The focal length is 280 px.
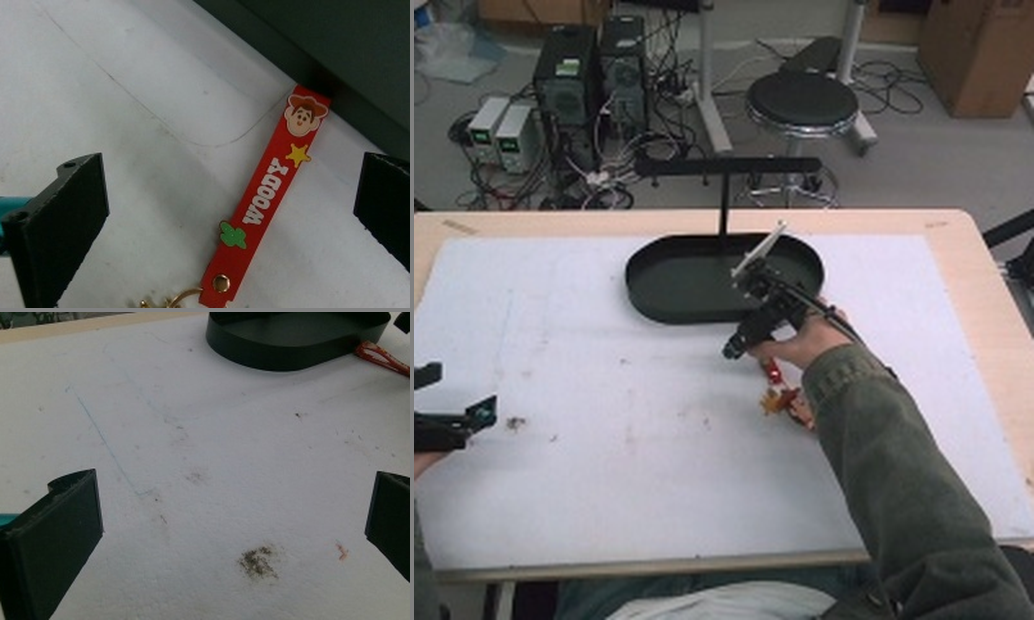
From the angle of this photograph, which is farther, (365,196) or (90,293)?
(90,293)

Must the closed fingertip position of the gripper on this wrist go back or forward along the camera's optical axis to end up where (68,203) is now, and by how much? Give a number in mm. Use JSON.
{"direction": "back", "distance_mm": 42}

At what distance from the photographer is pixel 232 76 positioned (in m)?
0.14

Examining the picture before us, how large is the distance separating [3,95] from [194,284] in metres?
0.14

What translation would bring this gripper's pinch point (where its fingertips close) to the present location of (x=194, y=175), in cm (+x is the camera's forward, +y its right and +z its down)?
(2.1, -1.2, 0.4)

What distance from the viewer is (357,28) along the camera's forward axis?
13.0 cm

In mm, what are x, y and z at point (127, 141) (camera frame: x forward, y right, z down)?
(136, -38, -6)

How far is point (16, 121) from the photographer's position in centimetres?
14.2

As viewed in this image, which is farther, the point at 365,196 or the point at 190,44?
the point at 190,44

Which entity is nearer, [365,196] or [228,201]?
[365,196]

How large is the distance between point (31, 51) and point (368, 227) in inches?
6.74

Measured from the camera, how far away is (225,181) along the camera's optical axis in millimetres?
134

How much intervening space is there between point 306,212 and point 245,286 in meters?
0.05

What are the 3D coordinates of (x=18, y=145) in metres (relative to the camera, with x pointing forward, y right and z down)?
(0.141, -0.096, -0.004)

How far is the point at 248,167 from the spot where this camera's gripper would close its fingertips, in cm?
2.5

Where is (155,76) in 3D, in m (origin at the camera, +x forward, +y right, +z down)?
(0.136, -0.024, -0.038)

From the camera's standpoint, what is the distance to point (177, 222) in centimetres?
13.2

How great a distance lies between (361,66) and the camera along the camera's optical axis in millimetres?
130

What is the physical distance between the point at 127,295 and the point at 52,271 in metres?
0.08

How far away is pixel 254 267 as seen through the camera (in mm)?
133

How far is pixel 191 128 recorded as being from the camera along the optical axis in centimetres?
13.5

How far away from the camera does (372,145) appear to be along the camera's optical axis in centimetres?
13.1

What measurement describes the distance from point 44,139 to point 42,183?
2.3 centimetres

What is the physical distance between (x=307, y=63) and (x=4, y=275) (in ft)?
0.57

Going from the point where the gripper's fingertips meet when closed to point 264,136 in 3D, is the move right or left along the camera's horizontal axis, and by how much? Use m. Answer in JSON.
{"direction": "right", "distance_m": 0.021}
